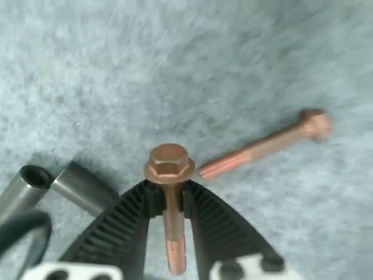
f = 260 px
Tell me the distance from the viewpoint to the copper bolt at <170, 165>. 10.7 cm
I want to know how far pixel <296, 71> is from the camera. 14.5 cm
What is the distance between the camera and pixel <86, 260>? 7.3 cm
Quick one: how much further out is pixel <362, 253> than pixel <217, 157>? 4.1 cm
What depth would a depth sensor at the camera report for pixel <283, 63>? 14.3 cm
